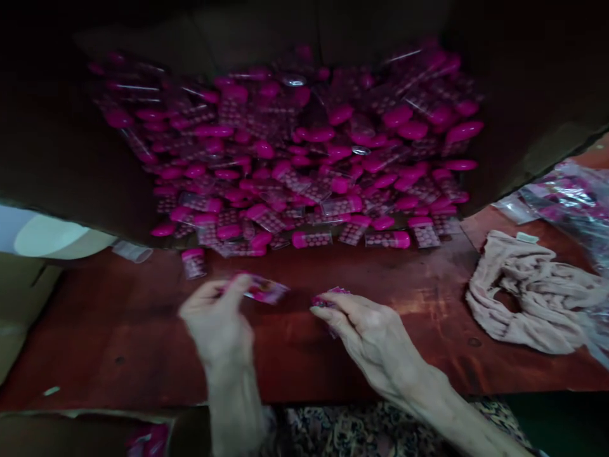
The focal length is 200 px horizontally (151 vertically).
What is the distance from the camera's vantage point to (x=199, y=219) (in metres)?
0.359

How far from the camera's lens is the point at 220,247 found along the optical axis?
36.5 centimetres

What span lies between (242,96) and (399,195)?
0.314 metres

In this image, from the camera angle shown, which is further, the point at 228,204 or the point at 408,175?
the point at 228,204

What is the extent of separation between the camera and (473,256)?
1.014ft

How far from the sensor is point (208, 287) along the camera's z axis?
221 millimetres

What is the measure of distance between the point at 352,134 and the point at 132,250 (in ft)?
1.554

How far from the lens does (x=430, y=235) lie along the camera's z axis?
0.321 m

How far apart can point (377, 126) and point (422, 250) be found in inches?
10.51

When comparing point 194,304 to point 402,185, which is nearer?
point 194,304

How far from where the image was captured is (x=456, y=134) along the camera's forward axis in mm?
260

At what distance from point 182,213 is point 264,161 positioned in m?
0.192

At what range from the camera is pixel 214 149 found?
310 millimetres

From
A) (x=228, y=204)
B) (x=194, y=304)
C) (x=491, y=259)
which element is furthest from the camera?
(x=228, y=204)

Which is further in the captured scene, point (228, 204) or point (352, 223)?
point (228, 204)

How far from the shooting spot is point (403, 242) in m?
0.320

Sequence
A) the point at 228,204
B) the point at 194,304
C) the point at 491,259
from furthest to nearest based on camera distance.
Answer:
the point at 228,204 > the point at 491,259 > the point at 194,304

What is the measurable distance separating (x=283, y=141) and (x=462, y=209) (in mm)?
334

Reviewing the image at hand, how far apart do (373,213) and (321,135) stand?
7.53 inches

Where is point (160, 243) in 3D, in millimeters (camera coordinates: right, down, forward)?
(-258, 36, 364)

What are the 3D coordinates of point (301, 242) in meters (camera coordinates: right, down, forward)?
(-0.006, 0.031, 0.344)

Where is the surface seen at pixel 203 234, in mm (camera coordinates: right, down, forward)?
(-175, 14, 350)

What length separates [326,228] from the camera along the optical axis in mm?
350
